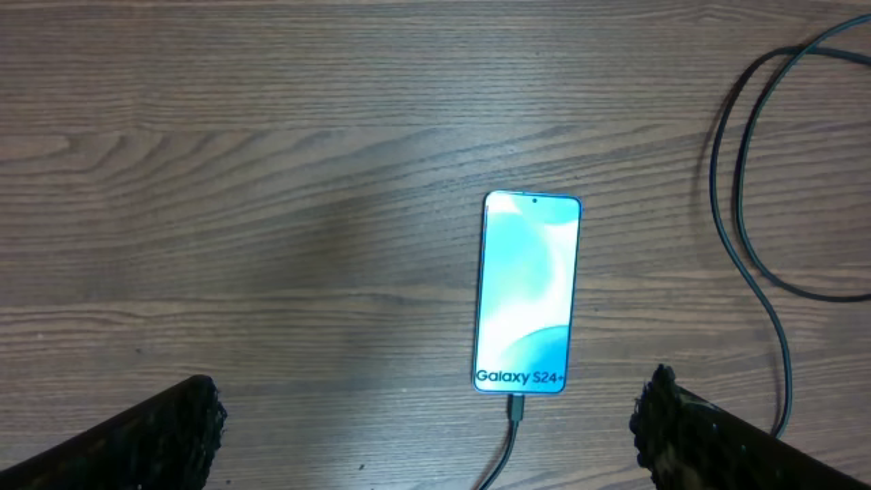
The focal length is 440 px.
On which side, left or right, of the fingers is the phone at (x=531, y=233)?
Right, I think.
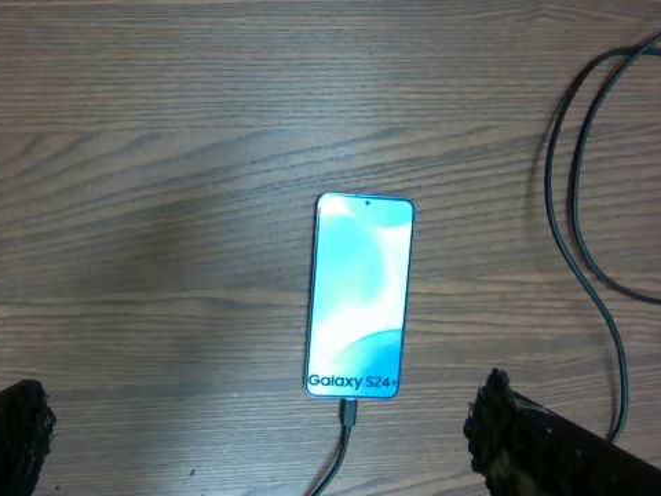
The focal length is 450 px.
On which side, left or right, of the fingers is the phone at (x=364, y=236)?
Right, I think.
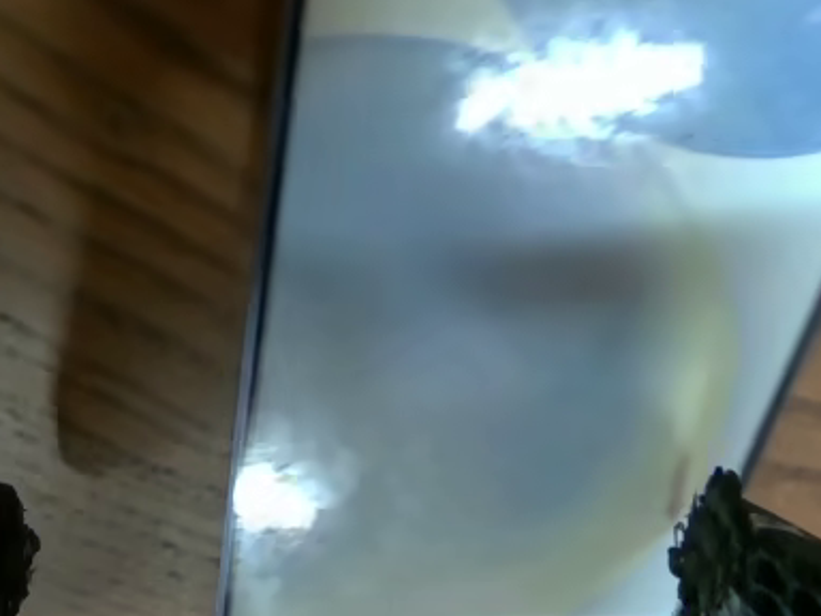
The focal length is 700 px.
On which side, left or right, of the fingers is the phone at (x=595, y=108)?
Right, I think.
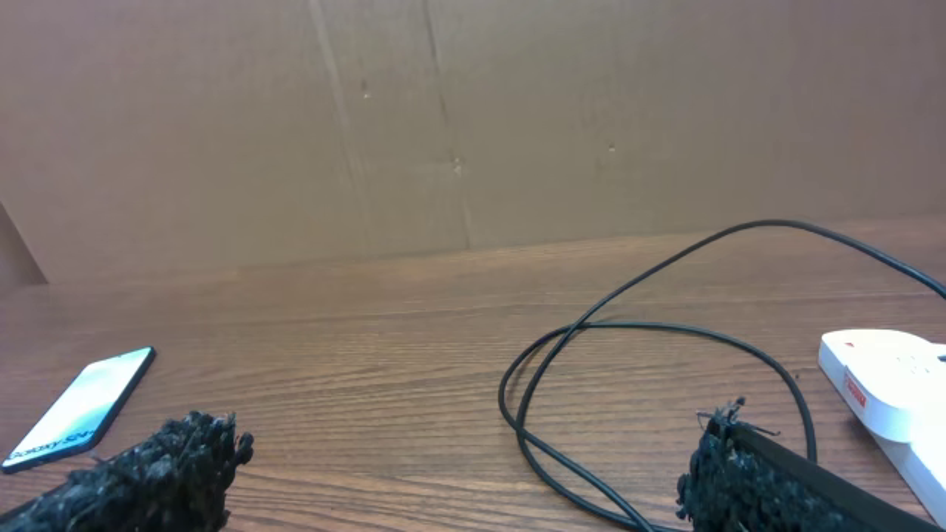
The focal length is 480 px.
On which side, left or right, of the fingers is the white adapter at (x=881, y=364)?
Right, I think.
